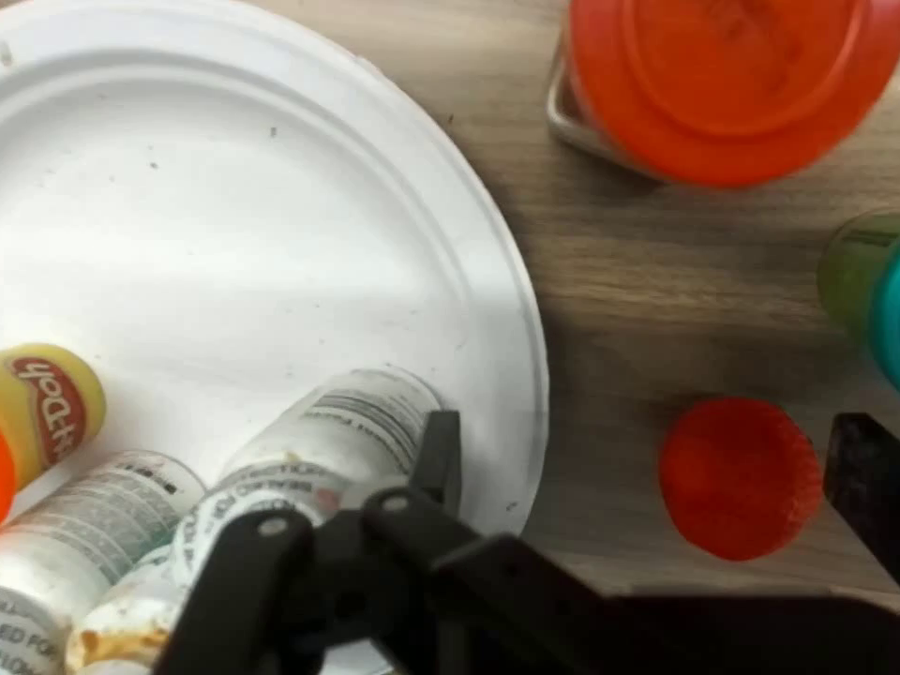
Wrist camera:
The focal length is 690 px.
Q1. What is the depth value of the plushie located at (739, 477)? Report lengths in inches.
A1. roughly 7.0 in

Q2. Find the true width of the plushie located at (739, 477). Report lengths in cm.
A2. roughly 4.3 cm

